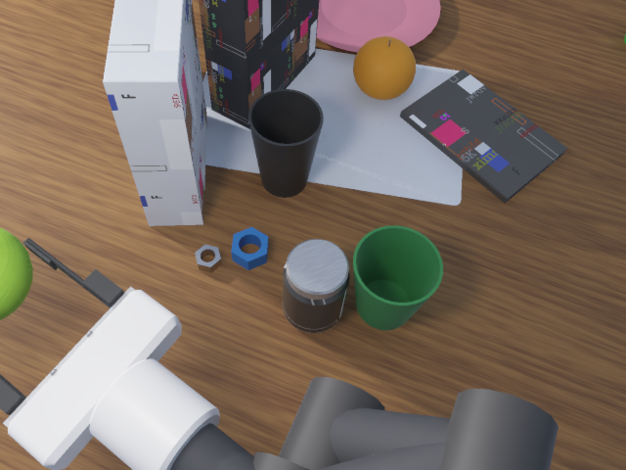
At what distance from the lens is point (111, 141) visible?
0.774 meters

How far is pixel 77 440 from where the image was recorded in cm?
41.3

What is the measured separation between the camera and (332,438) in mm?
403

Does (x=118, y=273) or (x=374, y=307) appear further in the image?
(x=118, y=273)

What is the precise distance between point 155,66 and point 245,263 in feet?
0.782

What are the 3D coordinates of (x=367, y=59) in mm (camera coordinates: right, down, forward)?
(68, -219, 781)

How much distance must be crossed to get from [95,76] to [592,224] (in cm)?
65.7

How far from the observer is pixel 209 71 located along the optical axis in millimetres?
748

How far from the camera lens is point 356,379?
0.635 m

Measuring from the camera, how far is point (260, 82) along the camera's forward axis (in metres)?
0.755

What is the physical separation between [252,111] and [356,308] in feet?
0.785

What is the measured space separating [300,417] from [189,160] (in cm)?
29.7

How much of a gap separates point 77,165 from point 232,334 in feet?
0.952

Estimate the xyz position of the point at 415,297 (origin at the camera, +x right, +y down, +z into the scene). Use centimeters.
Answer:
(10.8, 6.6, 66.2)

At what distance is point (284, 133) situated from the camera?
73.3cm

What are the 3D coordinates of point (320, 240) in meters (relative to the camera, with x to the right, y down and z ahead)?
(0.007, 0.005, 0.607)

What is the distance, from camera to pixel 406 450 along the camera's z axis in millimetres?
357

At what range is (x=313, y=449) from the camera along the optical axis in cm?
40.1

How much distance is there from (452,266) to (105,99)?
48.6 centimetres

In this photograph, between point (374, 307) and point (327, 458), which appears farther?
point (374, 307)

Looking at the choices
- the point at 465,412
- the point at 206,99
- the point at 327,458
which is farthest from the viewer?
the point at 206,99

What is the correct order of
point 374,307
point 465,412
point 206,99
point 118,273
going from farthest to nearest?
point 206,99 > point 118,273 > point 374,307 > point 465,412
